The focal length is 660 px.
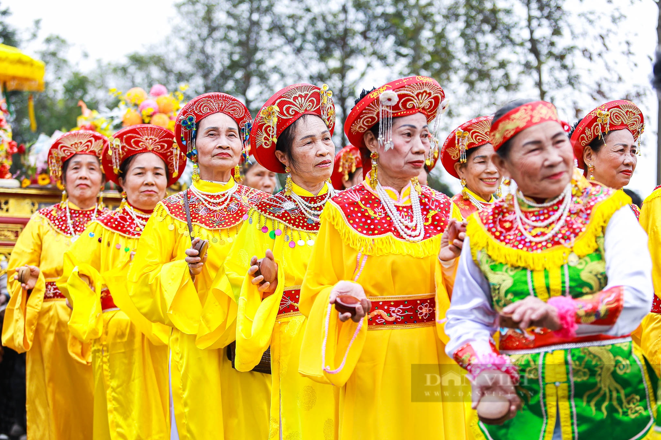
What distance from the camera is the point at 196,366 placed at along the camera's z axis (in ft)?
14.2

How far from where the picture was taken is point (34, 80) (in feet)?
31.5

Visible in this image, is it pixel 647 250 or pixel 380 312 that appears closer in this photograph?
pixel 647 250

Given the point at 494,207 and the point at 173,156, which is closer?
the point at 494,207

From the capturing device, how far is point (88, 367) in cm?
583

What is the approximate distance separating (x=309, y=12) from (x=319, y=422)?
16075mm

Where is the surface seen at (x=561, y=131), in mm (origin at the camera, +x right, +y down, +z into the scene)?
(794, -306, 2279)

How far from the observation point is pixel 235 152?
15.6 ft

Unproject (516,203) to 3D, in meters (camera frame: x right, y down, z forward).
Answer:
(0.67, -0.06, 2.39)

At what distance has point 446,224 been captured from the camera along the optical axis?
10.7 feet

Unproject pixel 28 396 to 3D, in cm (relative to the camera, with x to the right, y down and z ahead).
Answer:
(-264, 154, 579)

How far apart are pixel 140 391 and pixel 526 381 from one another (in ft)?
12.1

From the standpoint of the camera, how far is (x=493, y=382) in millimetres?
2157

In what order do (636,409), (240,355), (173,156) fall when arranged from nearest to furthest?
(636,409) < (240,355) < (173,156)

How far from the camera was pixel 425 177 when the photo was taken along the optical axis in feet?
19.1

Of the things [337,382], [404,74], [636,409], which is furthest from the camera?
[404,74]

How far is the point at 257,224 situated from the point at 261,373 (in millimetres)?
1047

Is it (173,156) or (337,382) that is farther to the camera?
(173,156)

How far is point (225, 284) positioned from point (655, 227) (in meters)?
2.64

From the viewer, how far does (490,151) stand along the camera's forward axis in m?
5.12

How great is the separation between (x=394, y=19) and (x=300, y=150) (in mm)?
12163

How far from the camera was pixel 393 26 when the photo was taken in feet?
56.2

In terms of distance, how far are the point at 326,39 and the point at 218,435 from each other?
586 inches
